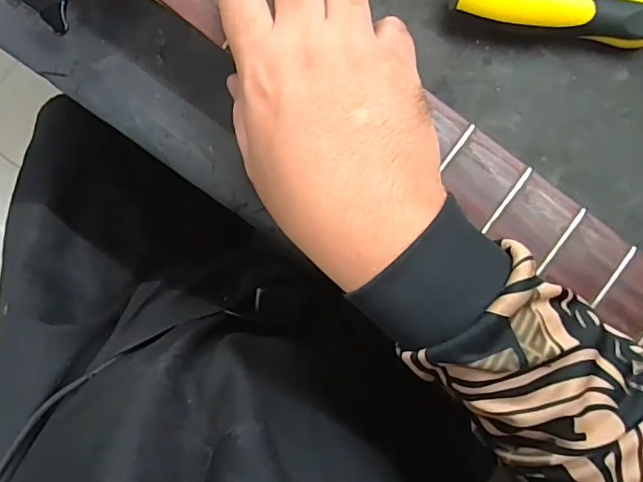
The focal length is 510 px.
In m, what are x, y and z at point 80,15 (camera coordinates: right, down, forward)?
(-0.153, -0.144, 0.318)

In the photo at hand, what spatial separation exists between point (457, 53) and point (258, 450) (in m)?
0.26

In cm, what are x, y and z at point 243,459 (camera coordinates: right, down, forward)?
(-3.6, 9.8, 23.6)

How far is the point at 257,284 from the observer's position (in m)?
0.48

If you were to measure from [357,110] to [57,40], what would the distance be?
0.701ft

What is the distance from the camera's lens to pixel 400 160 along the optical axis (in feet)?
0.75

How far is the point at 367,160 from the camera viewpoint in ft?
0.75

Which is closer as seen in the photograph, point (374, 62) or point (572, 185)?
point (374, 62)

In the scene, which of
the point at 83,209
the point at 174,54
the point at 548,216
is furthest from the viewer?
the point at 83,209

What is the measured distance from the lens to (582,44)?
321 mm

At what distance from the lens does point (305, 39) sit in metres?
0.24

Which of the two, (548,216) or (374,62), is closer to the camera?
(374,62)

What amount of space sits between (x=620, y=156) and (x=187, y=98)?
0.28 m

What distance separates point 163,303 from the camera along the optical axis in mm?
469

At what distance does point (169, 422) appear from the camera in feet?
1.00

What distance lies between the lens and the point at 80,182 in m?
0.54

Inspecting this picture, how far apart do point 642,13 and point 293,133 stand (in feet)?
0.75

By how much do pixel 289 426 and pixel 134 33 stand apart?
0.870ft

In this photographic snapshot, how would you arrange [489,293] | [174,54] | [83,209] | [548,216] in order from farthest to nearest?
[83,209] > [174,54] > [548,216] > [489,293]

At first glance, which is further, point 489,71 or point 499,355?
point 489,71

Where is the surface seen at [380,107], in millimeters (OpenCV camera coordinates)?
(27, -62, 233)

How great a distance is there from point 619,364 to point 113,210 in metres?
0.47

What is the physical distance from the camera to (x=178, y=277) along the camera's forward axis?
0.50 metres
